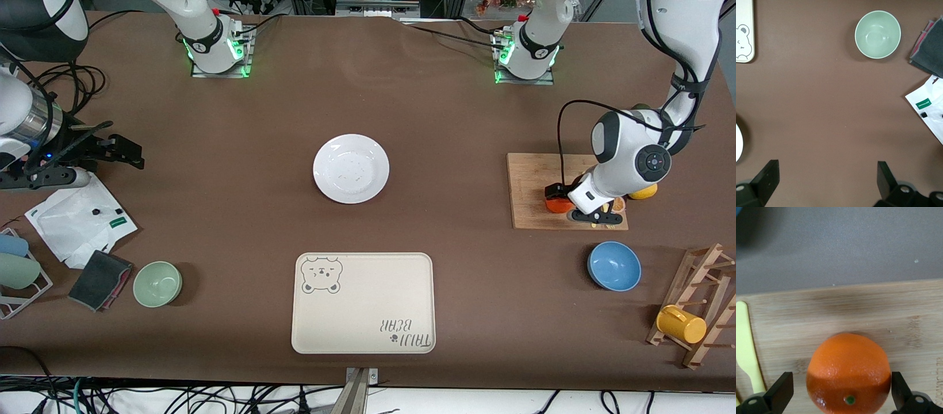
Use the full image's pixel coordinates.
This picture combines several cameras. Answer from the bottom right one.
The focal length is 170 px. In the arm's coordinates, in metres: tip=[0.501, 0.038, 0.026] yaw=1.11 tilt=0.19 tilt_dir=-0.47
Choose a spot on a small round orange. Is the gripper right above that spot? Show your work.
Small round orange: pixel (848, 373)
Going straight down, the gripper lands at: (843, 375)
Error right in the image ≈ 0.007 m
Error up in the image ≈ 0.026 m
Image right, in the arm's axes = (cos(yaw), sin(yaw)) = (cos(1.11), sin(1.11)) = (0.445, 0.896)
Image up, in the arm's axes = (-sin(yaw), cos(yaw)) = (-0.896, 0.445)
Move = error right × image right + error up × image up = 0.007 × (0.445, 0.896) + 0.026 × (-0.896, 0.445) = (-0.020, 0.018) m
Goal = tip + move = (0.501, 0.038) + (-0.020, 0.018) = (0.481, 0.056) m
Distance to move = √((-0.020)² + 0.018²) = 0.027 m
Lined up (within 0.02 m)? 0.027 ≥ 0.02, so no
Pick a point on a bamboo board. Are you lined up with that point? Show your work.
Bamboo board: pixel (921, 319)
Going straight down, the gripper lands at: (843, 375)
Error right in the image ≈ 0.081 m
Error up in the image ≈ 0.050 m
Image right, in the arm's axes = (cos(yaw), sin(yaw)) = (cos(1.11), sin(1.11)) = (0.445, 0.896)
Image up, in the arm's axes = (-sin(yaw), cos(yaw)) = (-0.896, 0.445)
Move = error right × image right + error up × image up = 0.081 × (0.445, 0.896) + 0.050 × (-0.896, 0.445) = (-0.009, 0.095) m
Goal = tip + move = (0.501, 0.038) + (-0.009, 0.095) = (0.492, 0.133) m
Distance to move = √((-0.009)² + 0.095²) = 0.095 m
Lined up (within 0.02 m)? 0.095 ≥ 0.02, so no
